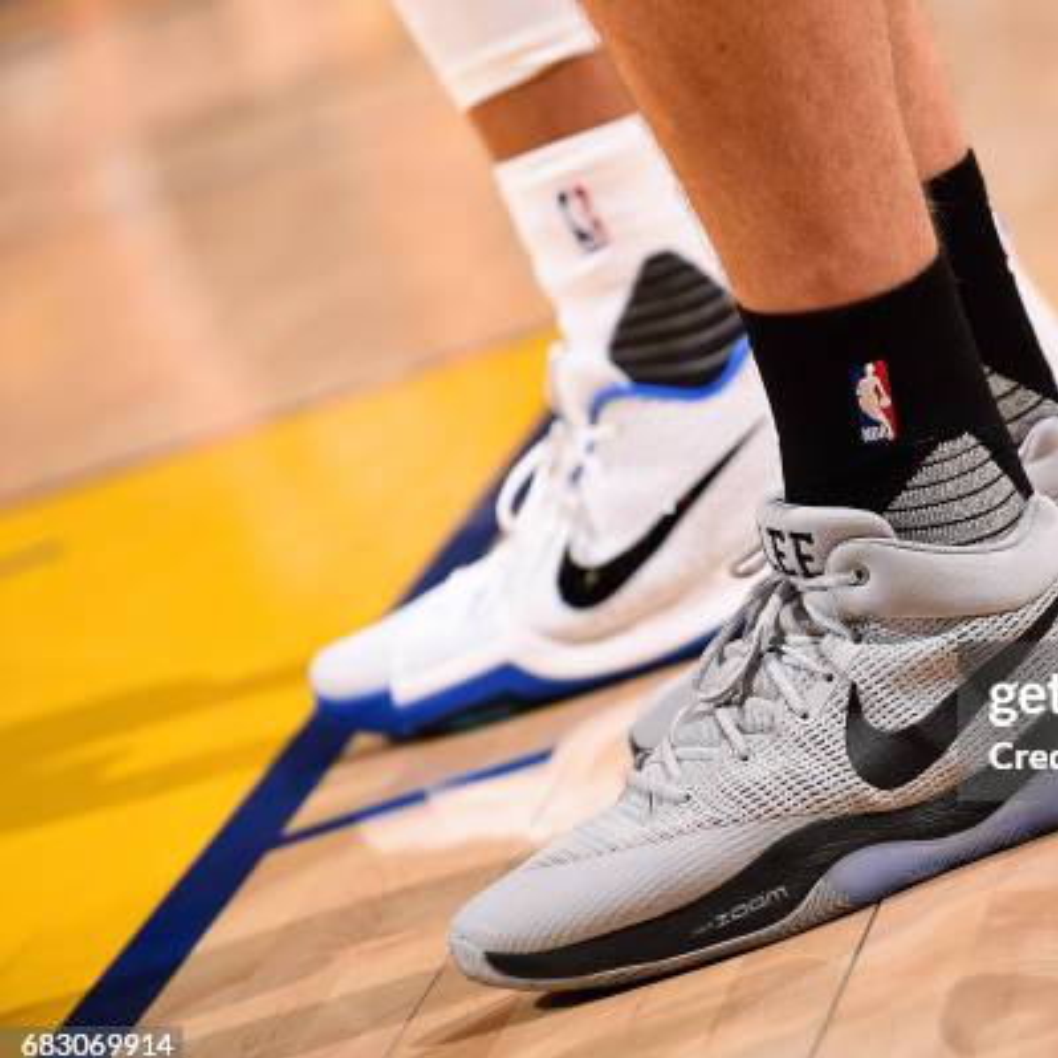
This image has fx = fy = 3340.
As the crow flies, the rubber outsole at <881, 871> to the gray basketball sneaker at <833, 751> is five centimetres.
The estimated depth of the rubber outsole at <881, 871> from the camera is one hundred thirty-three centimetres.
In this photo, of the gray basketball sneaker at <833, 751> and the white sock at <600, 224>, the more distant one is the white sock.
The black sock at <902, 417> sits one hundred thirty centimetres from the camera.
